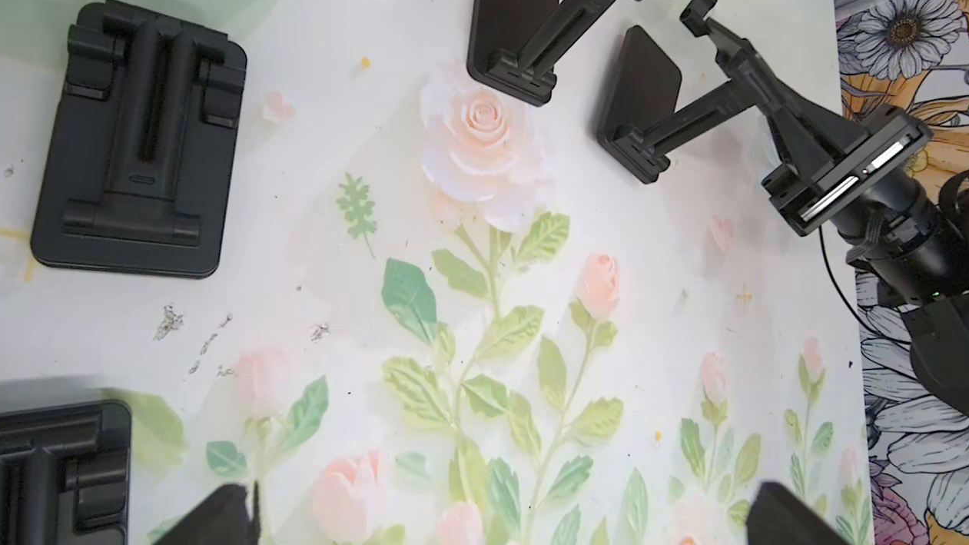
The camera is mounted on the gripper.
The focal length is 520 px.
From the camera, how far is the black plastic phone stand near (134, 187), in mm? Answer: 222 millimeters.
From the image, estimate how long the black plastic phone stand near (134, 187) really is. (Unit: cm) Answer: 10.9 centimeters.
